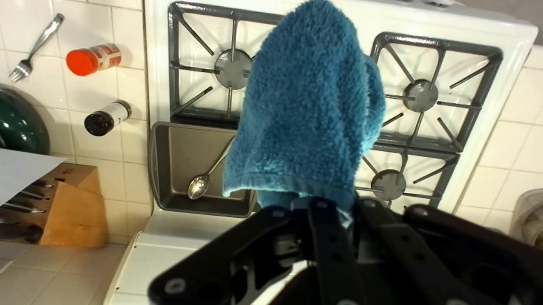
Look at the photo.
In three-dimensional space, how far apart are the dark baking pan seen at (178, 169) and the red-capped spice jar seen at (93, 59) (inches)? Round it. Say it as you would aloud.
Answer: Eleven inches
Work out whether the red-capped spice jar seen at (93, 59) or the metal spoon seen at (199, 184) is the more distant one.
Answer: The metal spoon
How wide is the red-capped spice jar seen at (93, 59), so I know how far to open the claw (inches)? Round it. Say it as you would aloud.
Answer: Two inches
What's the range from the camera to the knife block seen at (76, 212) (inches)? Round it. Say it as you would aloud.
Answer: Twenty-six inches
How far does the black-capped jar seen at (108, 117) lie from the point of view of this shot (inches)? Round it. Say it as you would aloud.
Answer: Twenty-three inches
